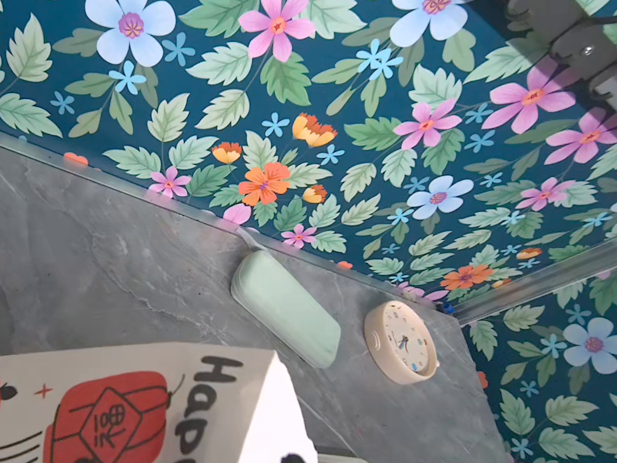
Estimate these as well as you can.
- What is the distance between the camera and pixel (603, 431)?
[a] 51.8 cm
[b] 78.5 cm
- b
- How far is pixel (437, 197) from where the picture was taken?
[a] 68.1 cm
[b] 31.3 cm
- a
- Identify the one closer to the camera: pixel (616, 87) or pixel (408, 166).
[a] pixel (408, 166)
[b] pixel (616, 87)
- b
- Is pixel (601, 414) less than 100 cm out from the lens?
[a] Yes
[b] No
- a
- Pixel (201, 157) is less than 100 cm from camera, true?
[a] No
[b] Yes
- b
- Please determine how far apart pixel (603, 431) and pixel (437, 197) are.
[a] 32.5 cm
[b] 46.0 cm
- b
